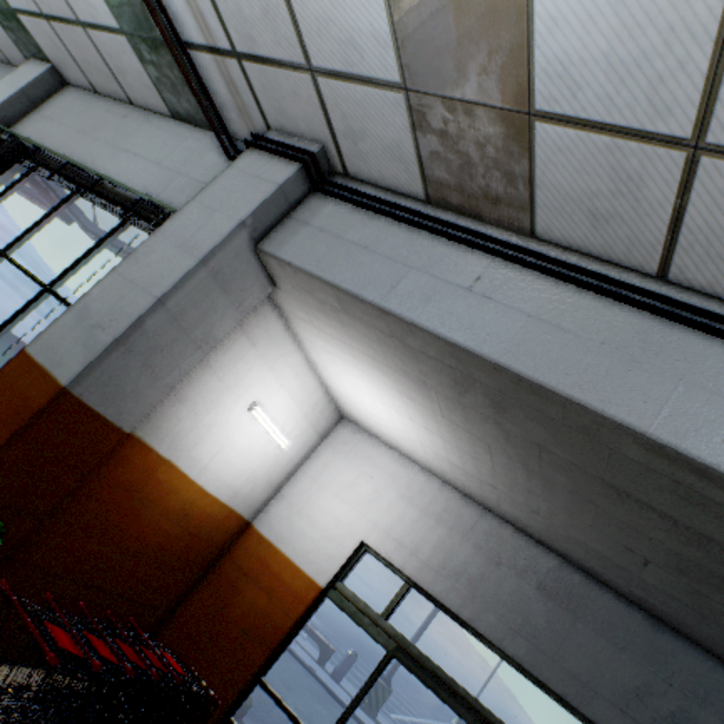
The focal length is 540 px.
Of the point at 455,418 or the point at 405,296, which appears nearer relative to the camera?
the point at 405,296

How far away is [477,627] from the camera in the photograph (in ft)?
16.5

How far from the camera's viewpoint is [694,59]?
7.74 feet

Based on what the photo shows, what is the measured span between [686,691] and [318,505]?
4064mm

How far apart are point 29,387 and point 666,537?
178 inches

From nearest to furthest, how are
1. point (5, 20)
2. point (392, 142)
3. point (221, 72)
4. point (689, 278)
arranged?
1. point (689, 278)
2. point (392, 142)
3. point (221, 72)
4. point (5, 20)

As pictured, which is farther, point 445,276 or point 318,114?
point 318,114

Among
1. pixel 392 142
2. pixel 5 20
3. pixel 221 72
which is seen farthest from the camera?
pixel 5 20

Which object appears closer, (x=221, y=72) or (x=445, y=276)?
(x=445, y=276)

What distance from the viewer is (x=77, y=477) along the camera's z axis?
4.15 metres

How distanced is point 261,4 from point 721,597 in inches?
203

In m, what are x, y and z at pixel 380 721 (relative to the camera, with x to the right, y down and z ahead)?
(0.54, 10.45, 14.43)

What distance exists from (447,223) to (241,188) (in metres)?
1.79

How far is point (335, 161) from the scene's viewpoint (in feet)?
15.5

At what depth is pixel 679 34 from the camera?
2.34 m

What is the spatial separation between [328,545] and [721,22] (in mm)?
5407

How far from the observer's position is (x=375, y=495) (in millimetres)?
6185

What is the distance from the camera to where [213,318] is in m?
4.52

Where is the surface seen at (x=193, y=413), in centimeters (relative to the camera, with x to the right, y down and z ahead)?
(-159, 52, 509)

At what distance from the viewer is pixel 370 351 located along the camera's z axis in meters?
4.53

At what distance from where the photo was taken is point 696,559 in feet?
10.8

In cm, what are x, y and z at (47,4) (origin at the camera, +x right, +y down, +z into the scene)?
(-336, -378, 631)

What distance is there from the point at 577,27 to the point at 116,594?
5842 mm
